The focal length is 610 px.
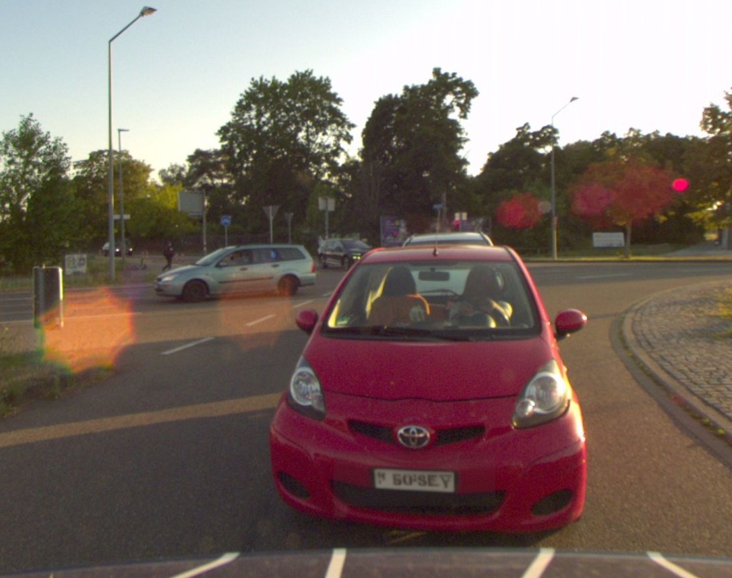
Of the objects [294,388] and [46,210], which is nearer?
[294,388]

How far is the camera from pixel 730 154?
135 feet

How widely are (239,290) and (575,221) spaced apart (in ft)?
188

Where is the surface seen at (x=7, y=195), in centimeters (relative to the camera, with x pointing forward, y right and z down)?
(2833, -1726, -447)

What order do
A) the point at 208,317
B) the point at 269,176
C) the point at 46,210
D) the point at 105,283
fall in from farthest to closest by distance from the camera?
the point at 269,176, the point at 46,210, the point at 105,283, the point at 208,317

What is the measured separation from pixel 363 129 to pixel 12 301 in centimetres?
4400

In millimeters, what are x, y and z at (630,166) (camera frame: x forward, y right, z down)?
(42205, 17875, -8465)

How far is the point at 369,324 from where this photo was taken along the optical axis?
4.83 metres

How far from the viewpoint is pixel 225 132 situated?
2688 inches

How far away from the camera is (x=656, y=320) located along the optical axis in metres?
11.0

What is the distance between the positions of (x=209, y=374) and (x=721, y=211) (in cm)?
4308

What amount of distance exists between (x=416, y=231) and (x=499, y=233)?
1000 centimetres

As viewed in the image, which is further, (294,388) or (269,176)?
(269,176)

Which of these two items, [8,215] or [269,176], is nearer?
[8,215]

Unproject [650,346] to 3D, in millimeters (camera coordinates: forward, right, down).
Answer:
(8602, 3816, 757)

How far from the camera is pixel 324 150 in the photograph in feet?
228

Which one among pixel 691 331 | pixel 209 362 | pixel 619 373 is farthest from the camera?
pixel 691 331

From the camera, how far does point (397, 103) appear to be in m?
53.5

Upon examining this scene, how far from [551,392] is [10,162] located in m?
30.6

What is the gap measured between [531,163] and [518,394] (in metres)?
72.6

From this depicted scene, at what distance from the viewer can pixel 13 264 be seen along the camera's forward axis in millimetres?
28652

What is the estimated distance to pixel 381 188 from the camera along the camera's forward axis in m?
51.9

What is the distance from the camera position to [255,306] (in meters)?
15.2
